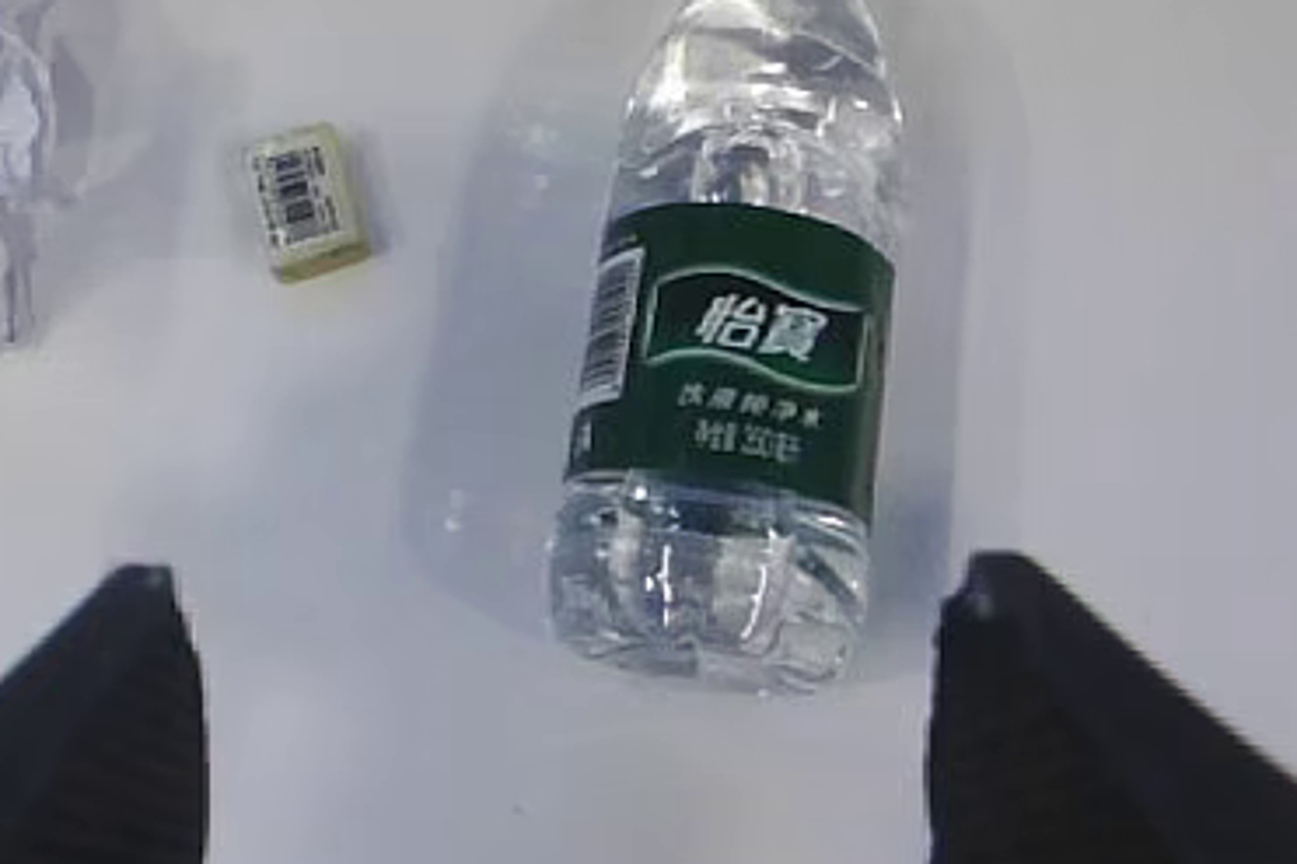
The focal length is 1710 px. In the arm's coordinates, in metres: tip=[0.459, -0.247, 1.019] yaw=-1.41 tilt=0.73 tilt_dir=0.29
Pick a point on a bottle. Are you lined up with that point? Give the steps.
Bottle: at (707, 557)
Going straight down, the gripper lands at: (669, 717)
Error right in the picture ≈ 0.009 m
Error up in the picture ≈ 0.025 m
Picture right, in the arm's axes = (cos(yaw), sin(yaw)) = (cos(-1.41), sin(-1.41)) = (0.160, -0.987)
Picture up, in the arm's axes = (-sin(yaw), cos(yaw)) = (0.987, 0.160)
Move = error right × picture right + error up × picture up = 0.009 × (0.160, -0.987) + 0.025 × (0.987, 0.160) = (0.026, -0.005) m
Goal = tip + move = (0.459, -0.247) + (0.026, -0.005) = (0.485, -0.252) m
Distance to move = √(0.026² + (-0.005)²) = 0.026 m
Lined up (within 0.02 m)? 0.026 ≥ 0.02, so no
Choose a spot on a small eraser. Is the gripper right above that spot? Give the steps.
Small eraser: at (302, 173)
Going straight down, the gripper lands at: (669, 717)
Error right in the picture ≈ -0.080 m
Error up in the picture ≈ 0.119 m
Picture right, in the arm's axes = (cos(yaw), sin(yaw)) = (cos(-1.41), sin(-1.41)) = (0.160, -0.987)
Picture up, in the arm's axes = (-sin(yaw), cos(yaw)) = (0.987, 0.160)
Move = error right × picture right + error up × picture up = -0.080 × (0.160, -0.987) + 0.119 × (0.987, 0.160) = (0.105, 0.098) m
Goal = tip + move = (0.459, -0.247) + (0.105, 0.098) = (0.564, -0.149) m
Distance to move = √(0.105² + 0.098²) = 0.144 m
Lined up (within 0.02 m)? 0.144 ≥ 0.02, so no
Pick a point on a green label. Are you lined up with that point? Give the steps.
Green label: at (739, 334)
Going straight down, the gripper lands at: (669, 717)
Error right in the picture ≈ 0.017 m
Error up in the picture ≈ 0.065 m
Picture right, in the arm's axes = (cos(yaw), sin(yaw)) = (cos(-1.41), sin(-1.41)) = (0.160, -0.987)
Picture up, in the arm's axes = (-sin(yaw), cos(yaw)) = (0.987, 0.160)
Move = error right × picture right + error up × picture up = 0.017 × (0.160, -0.987) + 0.065 × (0.987, 0.160) = (0.067, -0.006) m
Goal = tip + move = (0.459, -0.247) + (0.067, -0.006) = (0.526, -0.253) m
Distance to move = √(0.067² + (-0.006)²) = 0.067 m
Lined up (within 0.02 m)? 0.067 ≥ 0.02, so no
